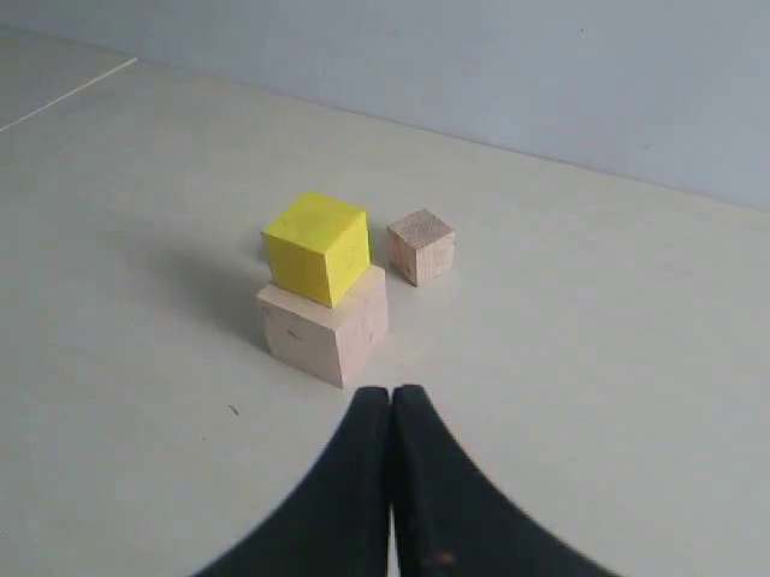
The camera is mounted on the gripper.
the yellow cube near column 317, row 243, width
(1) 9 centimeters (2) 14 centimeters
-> 1
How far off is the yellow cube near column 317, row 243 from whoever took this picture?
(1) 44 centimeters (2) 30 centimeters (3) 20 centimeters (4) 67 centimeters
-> 1
